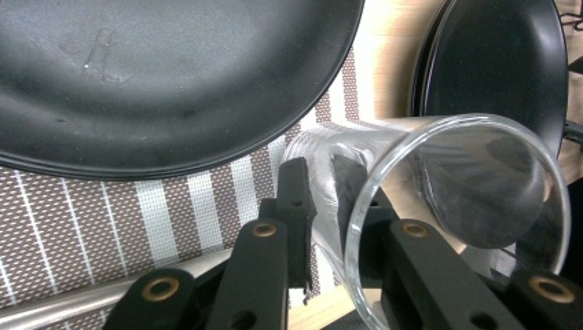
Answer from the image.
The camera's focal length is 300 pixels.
1. Between pixel (404, 40) and pixel (237, 59), which is further from where the shot was taken?
The farther one is pixel (404, 40).
2. How far back from the lens is pixel (30, 303)? Give it in m.
Estimated at 0.121 metres.
3. What's the camera depth reading for pixel (91, 26)? Give it in m.
Around 0.112 metres.
4. Give an estimate of the distance between pixel (404, 40) and pixel (305, 18). Give it in m.
Just about 0.095 metres.
5. Is pixel (480, 59) less than 0.15 metres from the camera?
No
6. How much is the distance from pixel (480, 59) to pixel (428, 68)? Give it in m.
Just about 0.097 metres.
